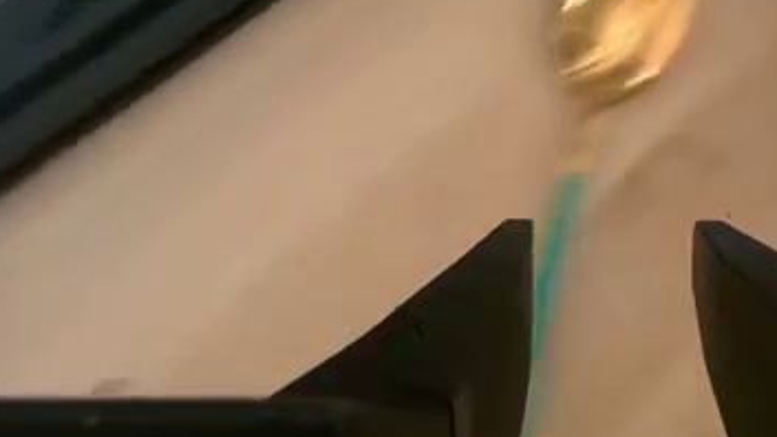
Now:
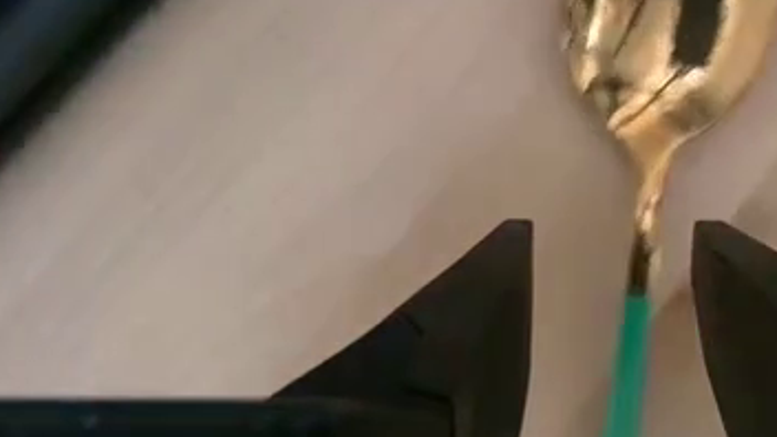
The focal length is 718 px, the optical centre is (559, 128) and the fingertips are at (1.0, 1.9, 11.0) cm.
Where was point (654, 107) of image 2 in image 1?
[603, 64]
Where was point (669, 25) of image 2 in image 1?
[619, 19]
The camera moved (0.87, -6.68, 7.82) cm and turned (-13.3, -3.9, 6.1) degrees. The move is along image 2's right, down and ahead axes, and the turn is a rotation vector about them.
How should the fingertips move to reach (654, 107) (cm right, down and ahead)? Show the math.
In image 1: (603, 64)
Lens distortion: small
Without the rotation = (603, 64) rotated by (13.3, 3.9, -6.1) degrees = (639, -119)
Shift in y = -119 - 107 = -226 px
Pixels from centre = -119 - 128 = -247 px
Depth = (focal length * move down - pixels from centre * move ahead) / shift = (718 * (-6.68) - (-247) * 7.82) / (-226) = (-4796.24 - (-1931.54)) / (-226) = -2864.7 / (-226) = 12.7 cm
Right of the camera = (x - centre x) * depth / focal length = (654 - 559) * 12.7 / 718 = 1.7 cm
Down from the camera = (y - centre y) * depth / focal length = (107 - 128) * 12.7 / 718 = -0.4 cm
From the fingertips = (right, down, depth) - fingertips = (1.7, -0.4, 12.7) - (1.0, 1.9, 11.0) = (0.7, -2.3, 1.7) cm
Between the fingers? no
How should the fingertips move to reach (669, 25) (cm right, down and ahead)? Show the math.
In image 1: (619, 19)
Lens distortion: small
Without the rotation = (619, 19) rotated by (13.3, 3.9, -6.1) degrees = (652, -172)
Shift in y = -172 - 25 = -197 px
Pixels from centre = -172 - 128 = -300 px
Depth = (focal length * move down - pixels from centre * move ahead) / shift = (718 * (-6.68) - (-300) * 7.82) / (-197) = (-4796.24 - (-2346)) / (-197) = -2450.24 / (-197) = 12.4 cm
Right of the camera = (x - centre x) * depth / focal length = (669 - 559) * 12.4 / 718 = 1.9 cm
Down from the camera = (y - centre y) * depth / focal length = (25 - 128) * 12.4 / 718 = -1.8 cm
From the fingertips = (right, down, depth) - fingertips = (1.9, -1.8, 12.4) - (1.0, 1.9, 11.0) = (0.9, -3.7, 1.4) cm
Between the fingers? no
